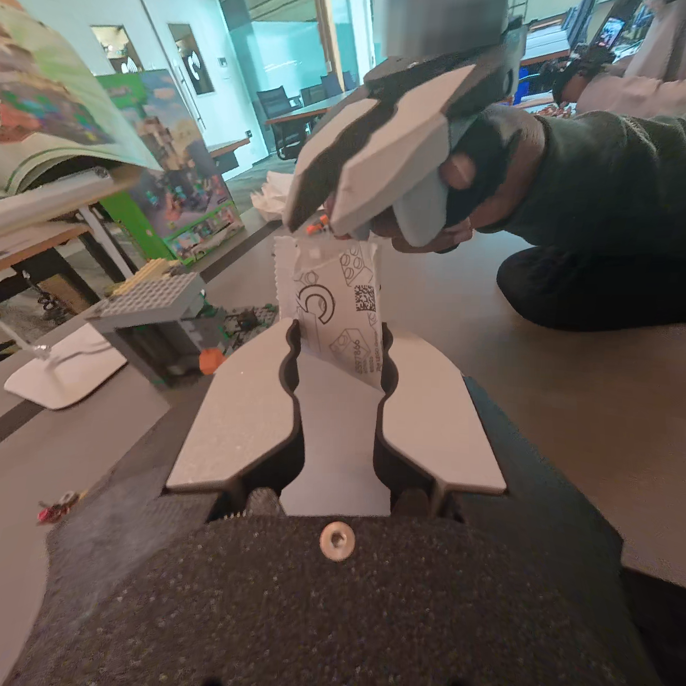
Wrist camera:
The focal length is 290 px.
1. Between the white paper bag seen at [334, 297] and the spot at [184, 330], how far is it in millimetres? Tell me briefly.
roughly 192 millimeters
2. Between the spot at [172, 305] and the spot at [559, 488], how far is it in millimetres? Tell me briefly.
roughly 241 millimeters
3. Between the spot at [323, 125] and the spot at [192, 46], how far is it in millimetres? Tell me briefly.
roughly 6494 millimeters
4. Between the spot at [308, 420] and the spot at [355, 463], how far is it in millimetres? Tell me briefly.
roughly 54 millimeters
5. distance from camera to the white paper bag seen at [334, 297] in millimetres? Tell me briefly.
That's 115 millimeters.
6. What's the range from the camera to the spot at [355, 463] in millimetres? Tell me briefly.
Maybe 192 millimeters.
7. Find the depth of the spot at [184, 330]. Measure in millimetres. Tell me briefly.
It's roughly 252 millimeters from the lens.
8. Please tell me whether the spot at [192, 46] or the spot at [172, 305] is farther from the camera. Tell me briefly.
The spot at [192, 46], by depth.
